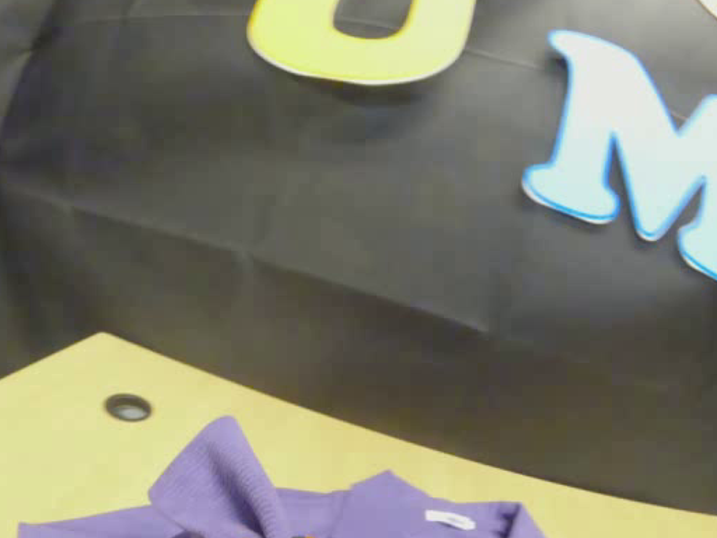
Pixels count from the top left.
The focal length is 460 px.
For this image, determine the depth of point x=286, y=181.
That's 52.9 cm.
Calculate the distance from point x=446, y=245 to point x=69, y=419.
Roughly 46.6 cm.
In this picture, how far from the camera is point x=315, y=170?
Depth: 52.1 cm.
